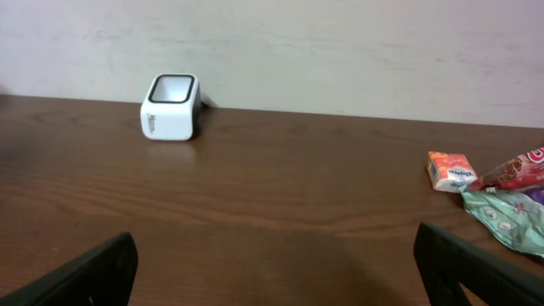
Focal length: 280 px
measured depth of the brown-and-red chocolate bar @ 520,173:
308 millimeters
lateral correction for the brown-and-red chocolate bar @ 520,173:
right
the pale green packet @ 508,211 L/R:
right
